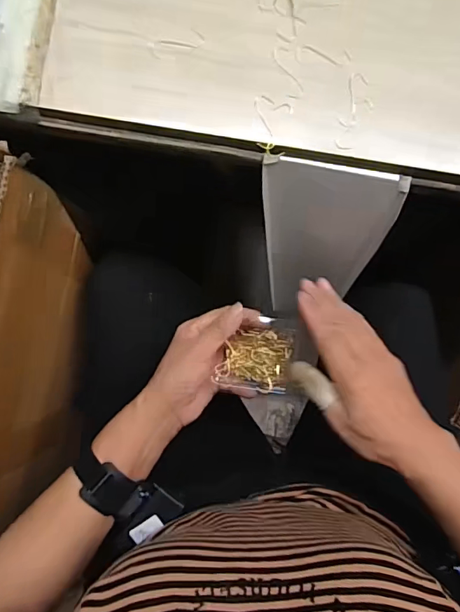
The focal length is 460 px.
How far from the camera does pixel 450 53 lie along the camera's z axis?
365mm

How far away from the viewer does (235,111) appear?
0.38 metres

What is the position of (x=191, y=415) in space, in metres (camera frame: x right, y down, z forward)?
(-0.036, 0.104, 0.435)

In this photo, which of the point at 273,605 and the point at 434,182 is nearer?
the point at 273,605

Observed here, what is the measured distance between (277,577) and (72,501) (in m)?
0.19

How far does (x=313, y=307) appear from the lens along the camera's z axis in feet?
1.24

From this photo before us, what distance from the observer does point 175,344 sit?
42.5cm

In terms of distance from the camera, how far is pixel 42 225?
45.8 cm

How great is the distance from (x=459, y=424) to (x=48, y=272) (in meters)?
0.58

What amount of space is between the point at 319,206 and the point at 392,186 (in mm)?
62

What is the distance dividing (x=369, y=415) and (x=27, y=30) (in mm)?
404

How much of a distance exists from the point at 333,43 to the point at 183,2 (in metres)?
0.12

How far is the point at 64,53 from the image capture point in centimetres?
38.3

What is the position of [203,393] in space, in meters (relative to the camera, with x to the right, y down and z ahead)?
(-0.025, 0.085, 0.443)

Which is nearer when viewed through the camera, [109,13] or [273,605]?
[273,605]

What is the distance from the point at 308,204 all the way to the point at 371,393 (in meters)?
0.17

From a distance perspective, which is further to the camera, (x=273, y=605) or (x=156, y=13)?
(x=156, y=13)

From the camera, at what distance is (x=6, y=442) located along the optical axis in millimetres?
464

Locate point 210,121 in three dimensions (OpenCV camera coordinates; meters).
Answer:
(-0.015, -0.146, 0.378)

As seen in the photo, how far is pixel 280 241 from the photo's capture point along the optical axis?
431 millimetres

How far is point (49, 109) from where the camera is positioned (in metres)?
0.38
